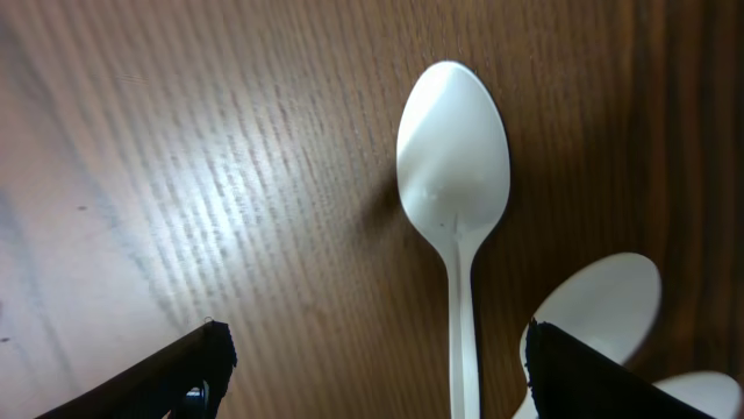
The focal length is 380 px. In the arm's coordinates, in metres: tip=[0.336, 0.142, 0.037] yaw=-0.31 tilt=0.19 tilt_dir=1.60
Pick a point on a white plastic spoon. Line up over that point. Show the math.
White plastic spoon: pixel (706, 389)
Going straight down, the gripper lands at: (380, 263)
Error right in the image ≈ 0.123 m
Error up in the image ≈ -0.044 m
Image right, in the arm's axes = (cos(yaw), sin(yaw)) = (cos(-0.31), sin(-0.31)) = (0.952, -0.305)
Image up, in the arm's axes = (-sin(yaw), cos(yaw)) = (0.305, 0.952)
Move = error right × image right + error up × image up = 0.123 × (0.952, -0.305) + (-0.044) × (0.305, 0.952) = (0.104, -0.079) m
Goal = tip + move = (0.336, 0.142) + (0.104, -0.079) = (0.440, 0.063) m
Distance to move = √(0.104² + (-0.079)²) = 0.131 m
Lined up before the move (within 0.02 m)? 0.131 ≥ 0.02, so no
